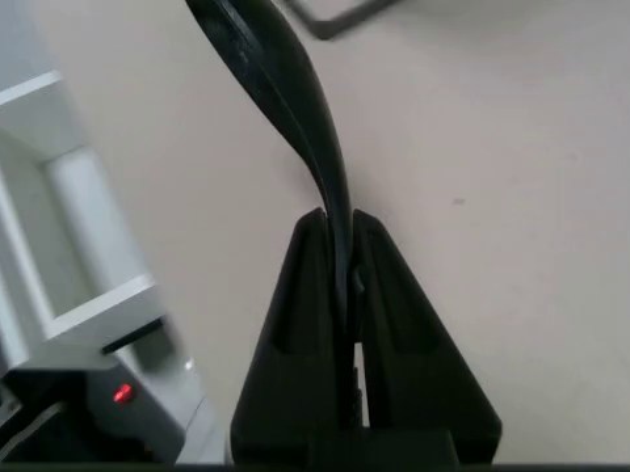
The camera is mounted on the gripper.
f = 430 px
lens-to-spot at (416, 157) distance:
22 centimetres.
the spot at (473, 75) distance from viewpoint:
23 centimetres.
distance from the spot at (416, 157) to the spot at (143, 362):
64 centimetres.
